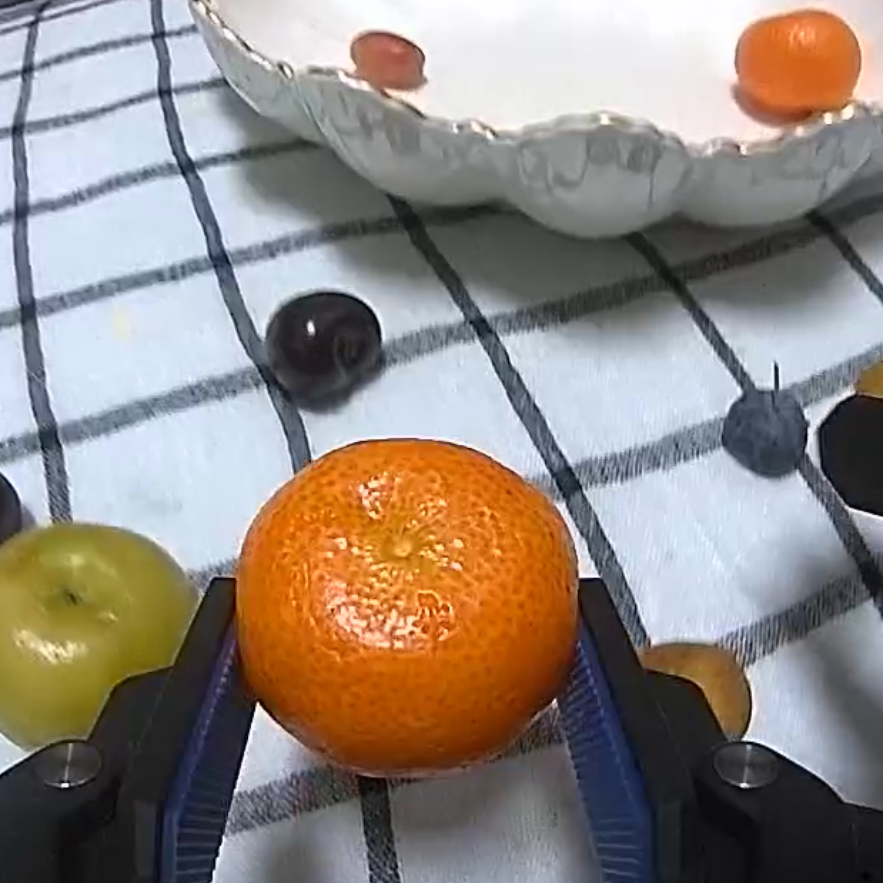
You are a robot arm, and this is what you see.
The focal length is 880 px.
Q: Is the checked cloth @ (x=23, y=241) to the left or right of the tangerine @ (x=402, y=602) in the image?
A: left
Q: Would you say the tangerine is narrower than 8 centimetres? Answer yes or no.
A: yes
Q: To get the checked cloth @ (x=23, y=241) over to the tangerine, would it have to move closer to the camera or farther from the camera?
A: closer
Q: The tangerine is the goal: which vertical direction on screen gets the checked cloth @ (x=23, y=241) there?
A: down
